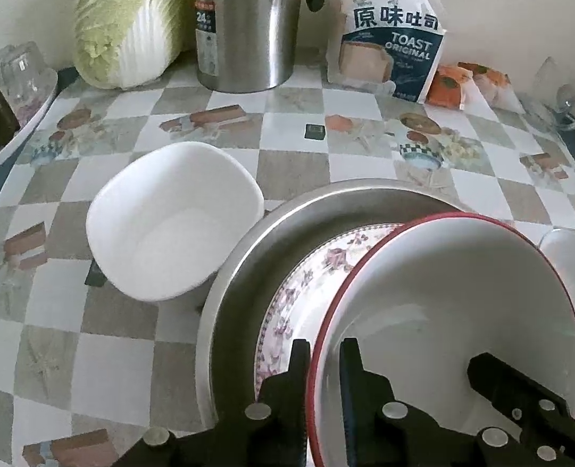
### How do point (505, 70) and point (489, 244) compare, which is closer to the camera? Reply in plain English.
Point (489, 244), it seems.

### Range to point (167, 11)? Reply in plain English.
I'd estimate 29.1 cm.

### Please report the distance between the lens and point (563, 104). Reply in plain English.
Close to 34.8 cm.

### how far away is point (190, 46) from point (505, 70)
Reply in plain English.
I get 50.4 cm.

### Which one is farther, camera-wise: point (455, 100) or point (76, 142)? Reply in plain English.
Point (455, 100) sits farther back.

### I need the actual distance from point (455, 100) to point (563, 104), not the on-screen one. Reply in plain English.
Roughly 21.4 cm in a straight line.

### Need depth of point (190, 46) from the camera. Reply in plain English.
It's 38.9 cm away.

### Estimate how far point (489, 244) lies from point (167, 11) in the physical scene. Reply in plain English.
Roughly 38.4 cm.

